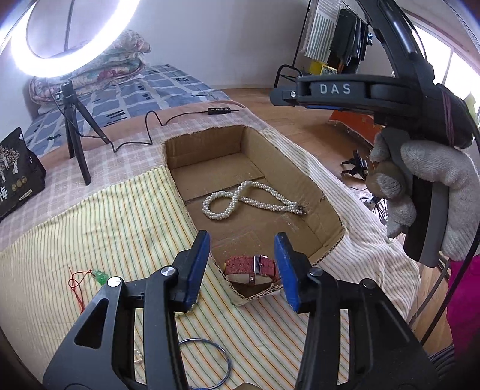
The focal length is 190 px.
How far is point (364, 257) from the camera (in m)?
0.241
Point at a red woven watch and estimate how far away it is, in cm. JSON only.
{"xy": [245, 270], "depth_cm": 15.6}
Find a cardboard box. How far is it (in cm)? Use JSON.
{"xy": [212, 160], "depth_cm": 33.9}
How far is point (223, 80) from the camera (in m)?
1.599
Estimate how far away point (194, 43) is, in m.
1.166
